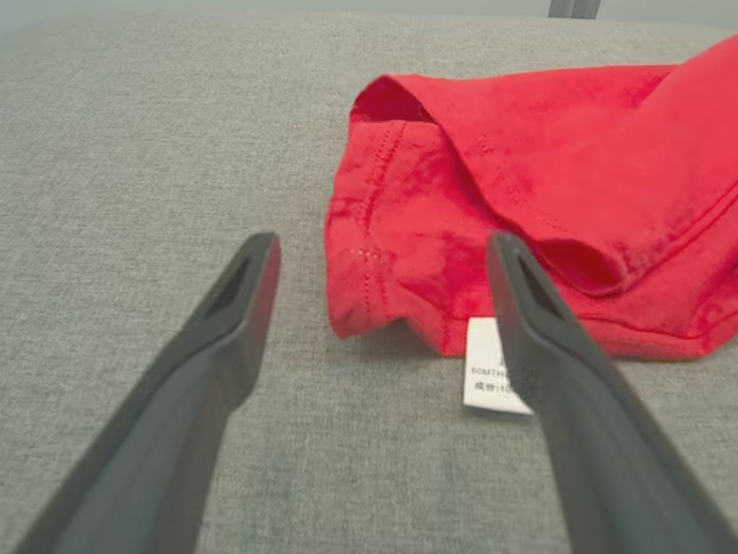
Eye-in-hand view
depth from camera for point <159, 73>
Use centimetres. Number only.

30.1

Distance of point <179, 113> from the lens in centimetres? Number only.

26.6

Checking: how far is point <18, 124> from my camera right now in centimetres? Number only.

26.6

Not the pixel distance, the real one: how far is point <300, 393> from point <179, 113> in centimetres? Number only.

17.5

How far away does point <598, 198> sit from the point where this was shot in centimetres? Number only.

18.6

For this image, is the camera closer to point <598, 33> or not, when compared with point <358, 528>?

no

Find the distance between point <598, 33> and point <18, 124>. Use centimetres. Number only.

37.0

